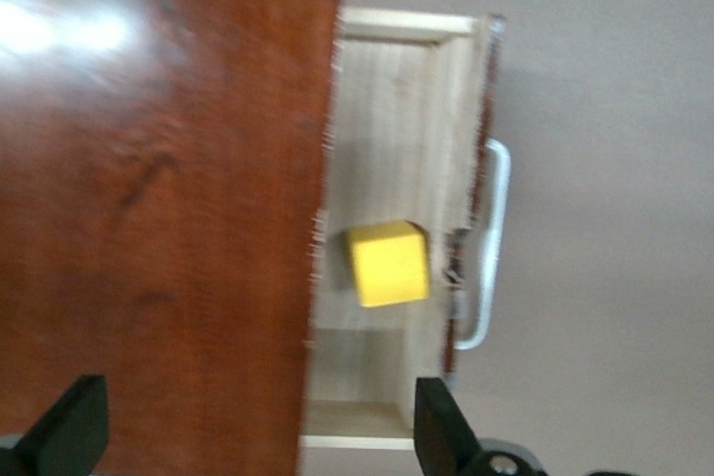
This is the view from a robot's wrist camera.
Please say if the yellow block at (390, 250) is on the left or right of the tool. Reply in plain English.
From the hand's current position, the yellow block at (390, 250) is to the right.
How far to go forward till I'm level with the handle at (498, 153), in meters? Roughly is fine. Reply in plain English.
Measured along the approach axis, the fingertips are short of the handle at (498, 153) by 0.37 m.
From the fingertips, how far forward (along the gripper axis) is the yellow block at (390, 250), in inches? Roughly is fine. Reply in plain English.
Moving straight along its axis, the tool tip reaches the level of the yellow block at (390, 250) after 9 in.
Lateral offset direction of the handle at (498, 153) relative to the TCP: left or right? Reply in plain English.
Aligning the TCP with the handle at (498, 153) requires a shift to the right.
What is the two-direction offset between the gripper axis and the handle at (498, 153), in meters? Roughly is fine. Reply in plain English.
Aligning the claw with the handle at (498, 153) in the gripper's frame takes 0.22 m right and 0.08 m up.
